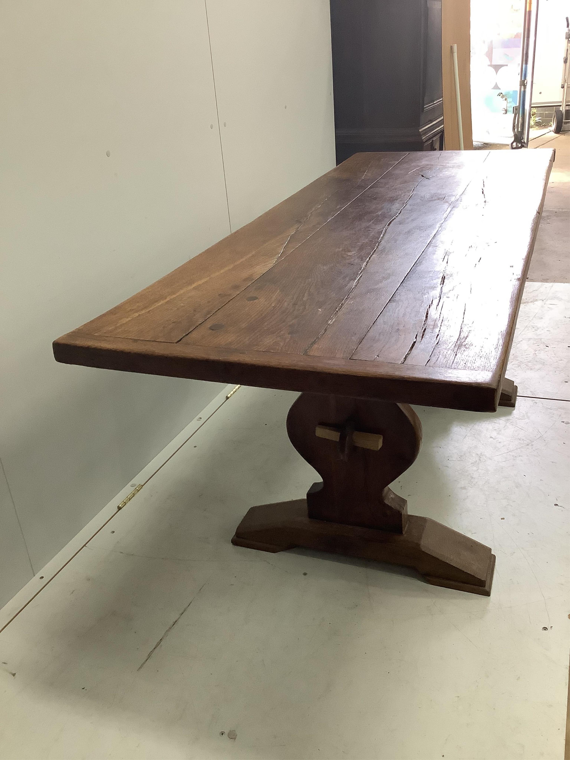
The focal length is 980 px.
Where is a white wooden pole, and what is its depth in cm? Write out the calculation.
Pixel: (457, 94)
Edges: (454, 45), (461, 150)
Apparent size = sqrt((461 - 454)^2 + (150 - 45)^2) = 105 px
Physical size ≈ 49.4 cm
Depth = focal length * physical size / apparent size = 980 * 49.4 / 105 = 461.1 cm
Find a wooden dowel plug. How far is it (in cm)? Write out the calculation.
Pixel: (356, 437)
Edges: (314, 430), (381, 443)
Apparent size = sqrt((381 - 314)^2 + (443 - 430)^2) = 68 px
Physical size ≈ 14.3 cm
Depth = focal length * physical size / apparent size = 980 * 14.3 / 68 = 206.1 cm
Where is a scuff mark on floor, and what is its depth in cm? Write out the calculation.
Pixel: (169, 629)
Edges: (137, 672), (207, 581)
Apparent size = sqrt((207 - 137)^2 + (672 - 581)^2) = 115 px
Physical size ≈ 24.1 cm
Depth = focal length * physical size / apparent size = 980 * 24.1 / 115 = 205.4 cm
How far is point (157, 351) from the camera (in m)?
1.783
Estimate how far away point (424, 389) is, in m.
1.630
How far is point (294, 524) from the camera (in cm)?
227.0
